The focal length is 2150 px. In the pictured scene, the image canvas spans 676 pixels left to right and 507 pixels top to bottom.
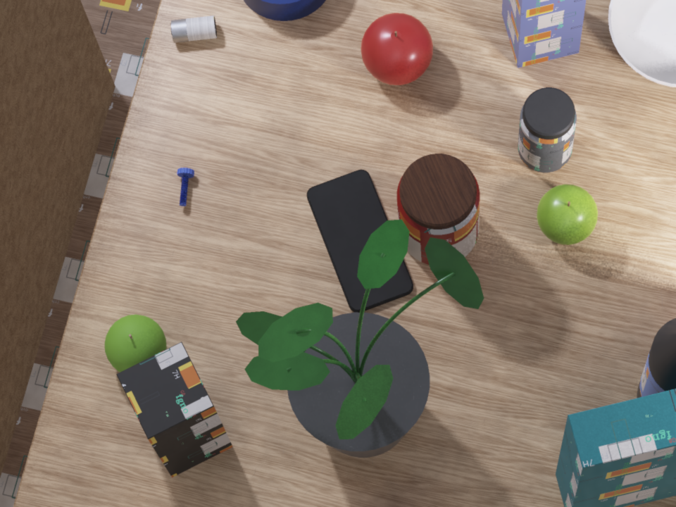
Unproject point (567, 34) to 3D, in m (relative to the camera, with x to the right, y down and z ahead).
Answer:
(0.255, -0.243, 2.390)

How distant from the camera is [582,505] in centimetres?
221.2

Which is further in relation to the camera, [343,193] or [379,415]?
[343,193]

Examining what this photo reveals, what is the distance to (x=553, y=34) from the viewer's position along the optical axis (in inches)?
93.67

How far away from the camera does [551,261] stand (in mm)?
2376

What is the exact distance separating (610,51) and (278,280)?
0.461 metres

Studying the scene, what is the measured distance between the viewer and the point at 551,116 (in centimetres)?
230.2

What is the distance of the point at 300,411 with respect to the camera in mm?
2204

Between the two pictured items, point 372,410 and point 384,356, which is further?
point 384,356

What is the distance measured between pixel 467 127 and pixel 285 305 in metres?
0.290

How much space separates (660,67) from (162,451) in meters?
0.718

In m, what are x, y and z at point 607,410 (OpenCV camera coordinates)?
(0.255, 0.149, 2.039)

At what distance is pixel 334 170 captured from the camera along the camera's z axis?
242.2 centimetres

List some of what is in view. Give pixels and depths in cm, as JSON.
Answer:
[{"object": "box", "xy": [174, 410], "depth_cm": 215.2}, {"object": "bolt", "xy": [185, 177], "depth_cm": 241.6}]

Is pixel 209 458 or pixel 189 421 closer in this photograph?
pixel 189 421

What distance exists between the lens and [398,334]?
2223 millimetres

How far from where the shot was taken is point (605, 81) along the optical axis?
243.7 centimetres

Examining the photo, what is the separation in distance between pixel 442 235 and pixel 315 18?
354 mm
